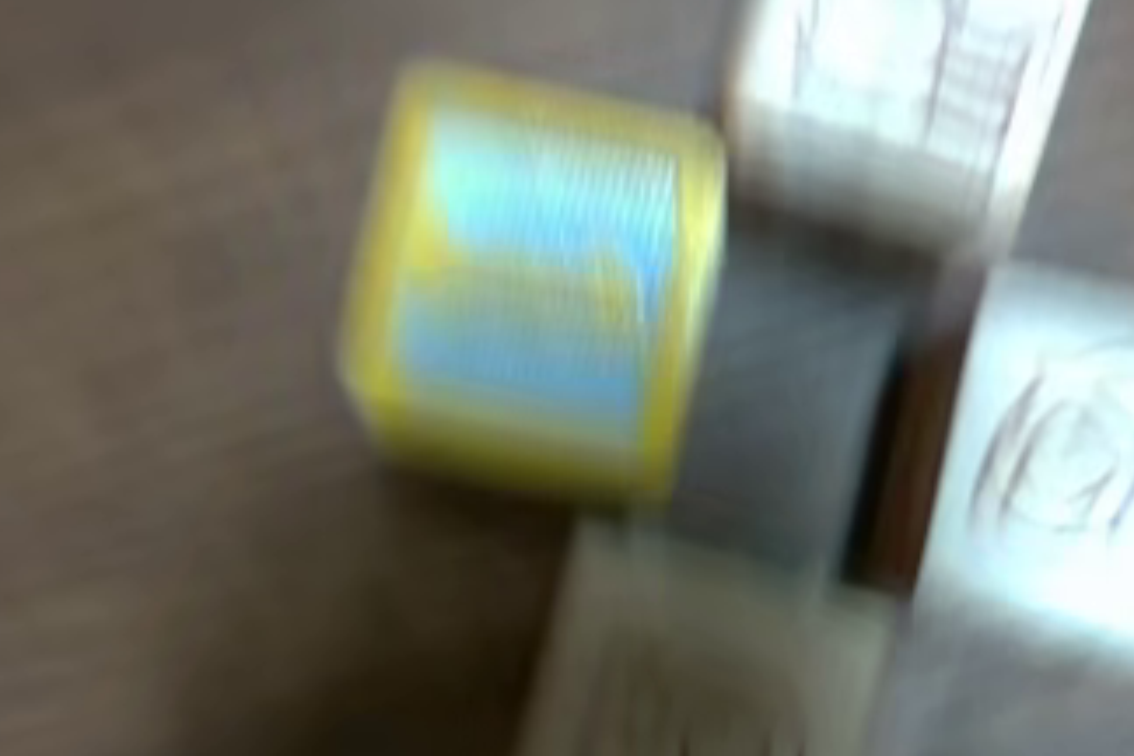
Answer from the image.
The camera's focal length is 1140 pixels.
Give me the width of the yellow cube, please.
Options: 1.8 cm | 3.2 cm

3.2 cm

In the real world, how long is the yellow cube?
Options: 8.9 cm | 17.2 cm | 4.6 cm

4.6 cm

